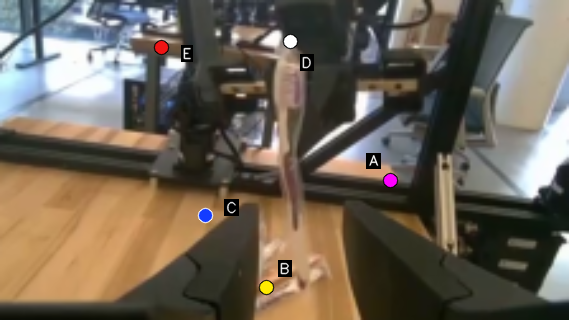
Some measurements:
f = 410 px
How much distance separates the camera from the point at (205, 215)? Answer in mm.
Depth: 573mm.
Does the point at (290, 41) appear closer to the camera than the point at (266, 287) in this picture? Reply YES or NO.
YES
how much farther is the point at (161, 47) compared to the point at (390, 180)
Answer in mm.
1065mm farther.
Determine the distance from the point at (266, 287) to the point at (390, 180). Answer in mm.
365mm or so.
